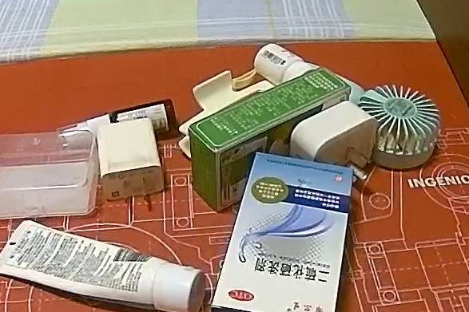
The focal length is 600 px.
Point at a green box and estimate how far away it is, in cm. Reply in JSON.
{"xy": [268, 123], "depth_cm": 37.2}
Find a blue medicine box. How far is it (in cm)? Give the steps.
Position in the image: (284, 258)
Edge pixels: (227, 245), (343, 266)
Span in the image = sqrt((343 - 227)^2 + (266 - 245)^2) = 118 px
True span ≈ 6.4 cm
Distance from the camera = focal length * true span / span in the image = 600 * 6.4 / 118 = 32.5 cm
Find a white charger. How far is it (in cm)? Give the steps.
Position in the image: (129, 159)
Edge pixels: (99, 162), (158, 154)
Span in the image = sqrt((158 - 99)^2 + (162 - 154)^2) = 60 px
True span ≈ 4.0 cm
Distance from the camera = focal length * true span / span in the image = 600 * 4.0 / 60 = 40.0 cm
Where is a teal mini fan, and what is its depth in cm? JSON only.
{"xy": [400, 115], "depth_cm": 42.1}
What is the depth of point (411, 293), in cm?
36.4
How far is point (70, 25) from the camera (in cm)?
52.1
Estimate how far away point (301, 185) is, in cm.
35.8
